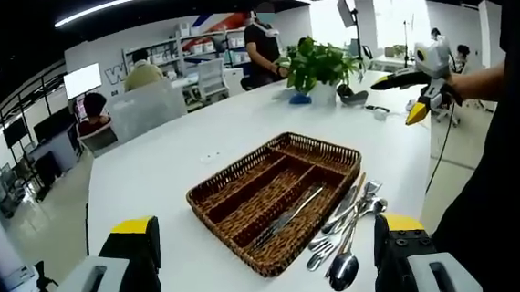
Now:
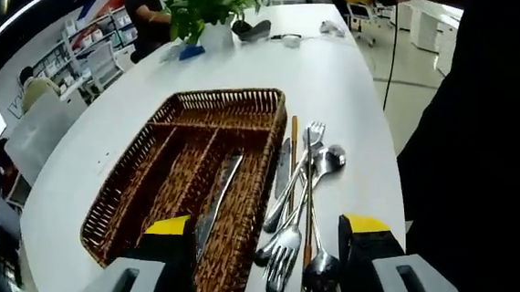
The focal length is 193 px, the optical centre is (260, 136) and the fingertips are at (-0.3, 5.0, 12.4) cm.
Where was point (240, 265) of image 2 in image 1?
[298, 244]
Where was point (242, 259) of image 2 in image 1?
[301, 242]
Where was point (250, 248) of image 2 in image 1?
[309, 237]
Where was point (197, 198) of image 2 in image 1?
[286, 202]
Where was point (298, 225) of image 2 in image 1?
[343, 234]
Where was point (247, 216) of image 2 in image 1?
[314, 220]
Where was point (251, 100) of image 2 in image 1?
[339, 154]
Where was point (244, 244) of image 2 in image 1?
[307, 233]
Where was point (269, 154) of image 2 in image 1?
[340, 190]
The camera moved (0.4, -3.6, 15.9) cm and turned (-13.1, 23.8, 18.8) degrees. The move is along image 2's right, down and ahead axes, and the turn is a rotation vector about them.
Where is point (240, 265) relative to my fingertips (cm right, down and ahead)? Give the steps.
Same point in image 1: (298, 244)
Lens distortion: too large to triangulate
Depth by eye ≈ 15.3 cm
Right of the camera ≈ -1.9 cm
Down from the camera ≈ 12.1 cm
From the fingertips = (right, down, depth) − fingertips = (-1.9, 12.1, 15.3) − (-0.3, 5.0, 12.4) = (-1.6, 7.1, 2.9) cm
Would the fingertips close on that exact spot? no
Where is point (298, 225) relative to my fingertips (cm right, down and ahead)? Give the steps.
Same point in image 1: (343, 234)
Lens distortion: too large to triangulate
Depth by eye ≈ 20.5 cm
Right of the camera ≈ 4.4 cm
Down from the camera ≈ 10.3 cm
From the fingertips = (right, down, depth) − fingertips = (4.4, 10.3, 20.5) − (-0.3, 5.0, 12.4) = (4.7, 5.3, 8.1) cm
Would the fingertips close on that exact spot? no
